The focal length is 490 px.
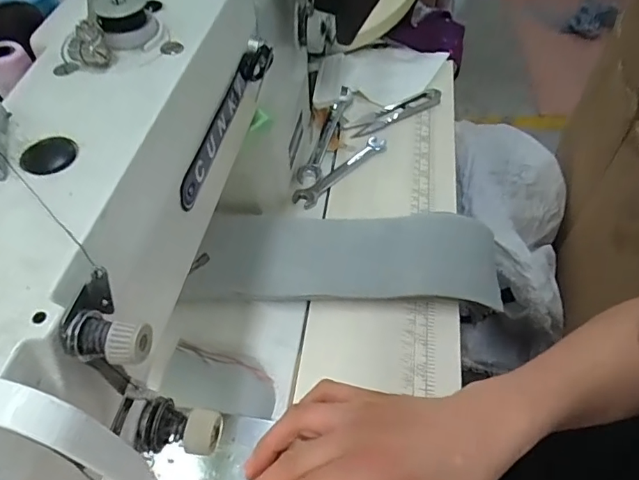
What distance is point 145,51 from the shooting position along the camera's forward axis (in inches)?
9.53

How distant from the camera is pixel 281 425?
1.035 feet

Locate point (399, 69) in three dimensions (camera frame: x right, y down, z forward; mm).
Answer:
(93, -198, 567)

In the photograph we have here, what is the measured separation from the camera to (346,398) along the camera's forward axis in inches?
12.71

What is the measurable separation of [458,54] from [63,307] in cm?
56.7

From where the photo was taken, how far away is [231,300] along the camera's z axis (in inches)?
15.45

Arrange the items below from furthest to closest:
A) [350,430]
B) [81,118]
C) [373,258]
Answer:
[373,258] > [350,430] > [81,118]

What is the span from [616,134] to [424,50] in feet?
2.38

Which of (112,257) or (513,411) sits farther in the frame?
(513,411)

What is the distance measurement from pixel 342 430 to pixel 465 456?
0.07m

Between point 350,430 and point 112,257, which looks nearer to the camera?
point 112,257

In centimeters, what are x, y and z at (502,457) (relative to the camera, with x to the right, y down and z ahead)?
(10.8, 12.8, 28.7)

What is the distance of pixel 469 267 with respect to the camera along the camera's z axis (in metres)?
0.40

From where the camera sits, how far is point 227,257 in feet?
1.29

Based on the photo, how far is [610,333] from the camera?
360mm

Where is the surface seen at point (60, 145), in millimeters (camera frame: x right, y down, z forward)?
(-106, -39, 202)

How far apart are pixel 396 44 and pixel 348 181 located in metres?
0.20

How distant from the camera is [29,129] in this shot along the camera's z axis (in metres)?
0.21

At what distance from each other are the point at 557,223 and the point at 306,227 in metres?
0.82

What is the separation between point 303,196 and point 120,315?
0.24m

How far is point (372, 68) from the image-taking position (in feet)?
1.81

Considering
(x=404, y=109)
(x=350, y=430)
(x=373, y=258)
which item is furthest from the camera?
(x=404, y=109)

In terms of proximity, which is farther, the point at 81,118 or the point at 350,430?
the point at 350,430
